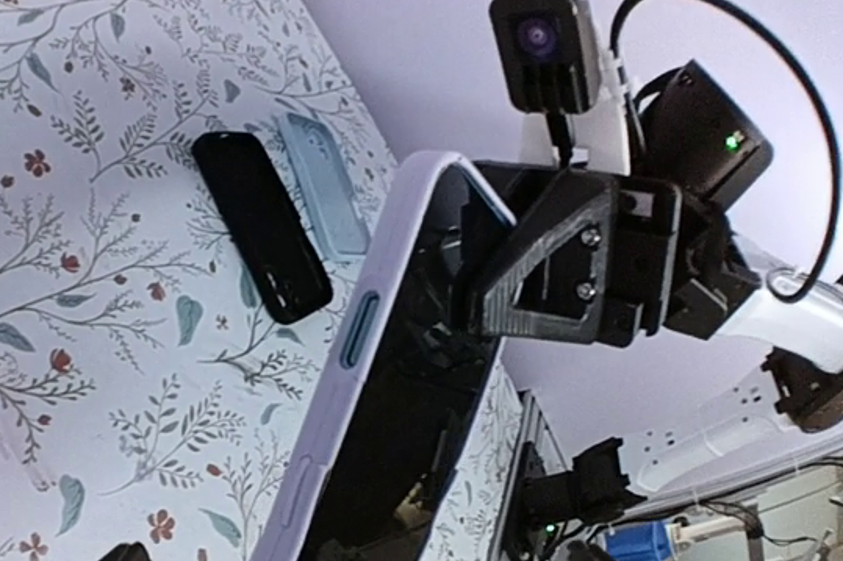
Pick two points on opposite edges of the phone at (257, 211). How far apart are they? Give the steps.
Actual size ≈ 15.1 cm
Opposite edges: (220, 134), (308, 315)
Apparent size = √((308 − 220)² + (315 − 134)²) = 201 px
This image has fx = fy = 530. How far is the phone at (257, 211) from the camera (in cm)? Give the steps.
Distance = focal length × actual size ÷ apparent size = 530 × 15.1 ÷ 201 = 39.8 cm
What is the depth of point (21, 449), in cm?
19.3
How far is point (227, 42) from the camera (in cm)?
44.6
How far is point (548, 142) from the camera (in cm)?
20.9
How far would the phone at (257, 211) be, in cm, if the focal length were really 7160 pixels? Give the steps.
Distance = focal length × actual size ÷ apparent size = 7160 × 15.1 ÷ 201 = 537.9 cm
